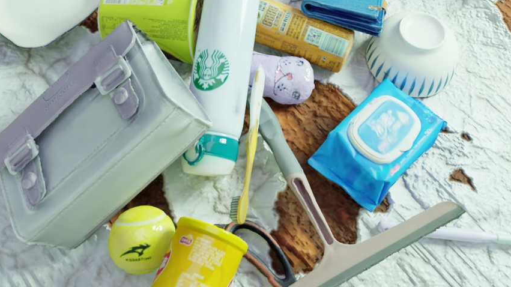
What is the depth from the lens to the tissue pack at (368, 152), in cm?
62.9
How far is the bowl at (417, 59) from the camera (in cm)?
69.9
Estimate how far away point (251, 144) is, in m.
0.595
